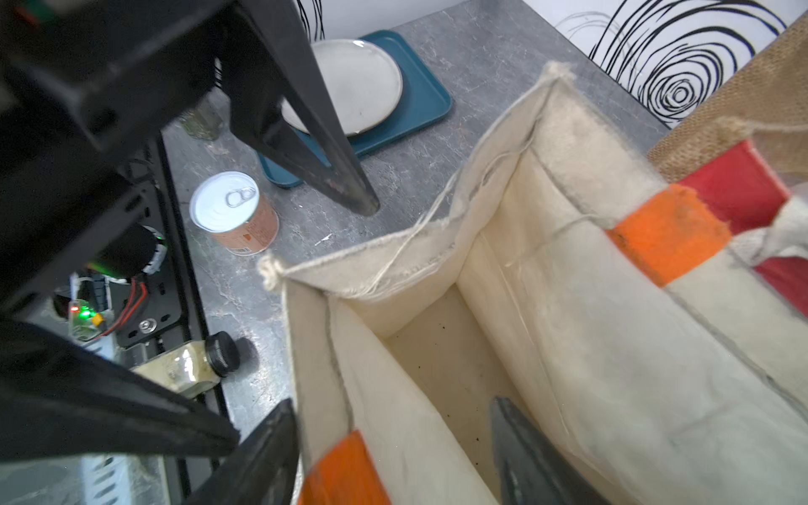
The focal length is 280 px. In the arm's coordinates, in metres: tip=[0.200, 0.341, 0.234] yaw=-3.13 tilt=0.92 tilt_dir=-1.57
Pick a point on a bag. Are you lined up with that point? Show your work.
Bag: at (576, 299)
Where the gripper would land, going straight down: (393, 404)
Gap right in the picture ≈ 0.099 m
Gap up in the picture ≈ 0.051 m
Picture right, in the arm's axes = (cos(yaw), sin(yaw)) = (cos(-3.13), sin(-3.13)) = (-1.000, -0.012)
Picture up, in the arm's axes = (-sin(yaw), cos(yaw)) = (0.012, -1.000)
Move = gap right * picture right + gap up * picture up = 0.099 * (-1.000, -0.012) + 0.051 * (0.012, -1.000) = (-0.098, -0.052) m
Target = tip + move = (0.200, 0.341) + (-0.098, -0.052) = (0.102, 0.289) m
Length of the move = sqrt((-0.098)^2 + (-0.052)^2) = 0.111 m
Lined up (within 0.02 m)? 0.111 >= 0.02, so no
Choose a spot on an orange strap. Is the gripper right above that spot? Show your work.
Orange strap: at (671, 235)
Where the gripper would land, going straight down: (393, 404)
Gap right in the picture ≈ 0.114 m
Gap up in the picture ≈ 0.062 m
Picture right, in the arm's axes = (cos(yaw), sin(yaw)) = (cos(-3.13), sin(-3.13)) = (-1.000, -0.012)
Picture up, in the arm's axes = (-sin(yaw), cos(yaw)) = (0.012, -1.000)
Move = gap right * picture right + gap up * picture up = 0.114 * (-1.000, -0.012) + 0.062 * (0.012, -1.000) = (-0.113, -0.063) m
Target = tip + move = (0.200, 0.341) + (-0.113, -0.063) = (0.087, 0.278) m
Length of the move = sqrt((-0.113)^2 + (-0.063)^2) = 0.129 m
Lined up (within 0.02 m)? 0.129 >= 0.02, so no
